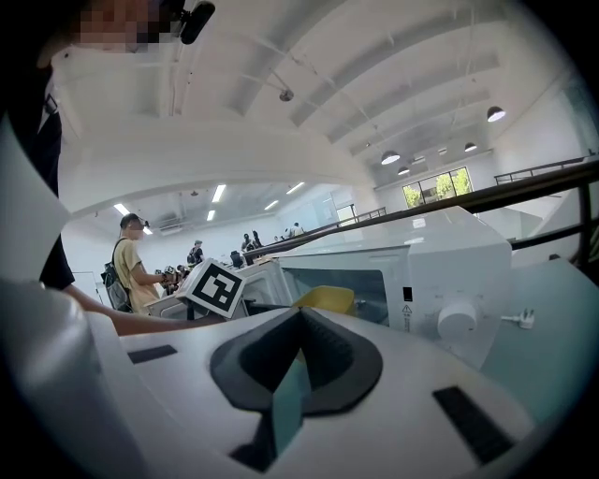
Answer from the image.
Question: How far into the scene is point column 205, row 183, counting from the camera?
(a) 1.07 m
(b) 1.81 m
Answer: b

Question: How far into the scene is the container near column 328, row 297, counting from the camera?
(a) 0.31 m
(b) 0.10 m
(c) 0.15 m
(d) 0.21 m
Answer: a

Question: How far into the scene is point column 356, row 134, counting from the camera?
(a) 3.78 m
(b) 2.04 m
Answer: a

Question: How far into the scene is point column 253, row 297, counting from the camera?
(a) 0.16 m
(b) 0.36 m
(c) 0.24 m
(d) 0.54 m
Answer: b

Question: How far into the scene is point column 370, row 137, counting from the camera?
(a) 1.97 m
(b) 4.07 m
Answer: b

